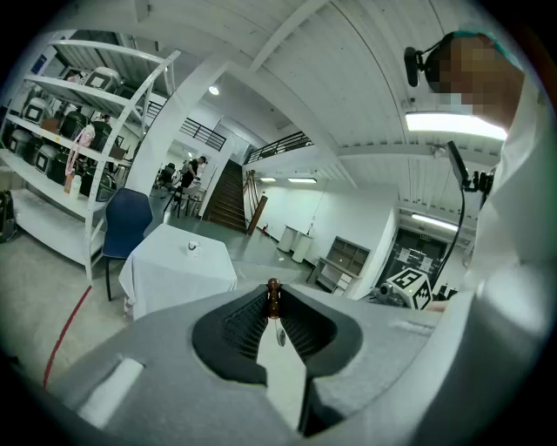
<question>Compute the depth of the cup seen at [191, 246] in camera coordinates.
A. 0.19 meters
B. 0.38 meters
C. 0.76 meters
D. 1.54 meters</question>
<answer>C.</answer>
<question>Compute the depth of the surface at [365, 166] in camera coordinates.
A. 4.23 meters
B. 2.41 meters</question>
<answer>B.</answer>
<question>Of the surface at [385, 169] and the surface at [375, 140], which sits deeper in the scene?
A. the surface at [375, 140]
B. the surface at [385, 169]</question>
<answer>B.</answer>
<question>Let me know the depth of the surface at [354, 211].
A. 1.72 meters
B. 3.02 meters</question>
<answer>B.</answer>
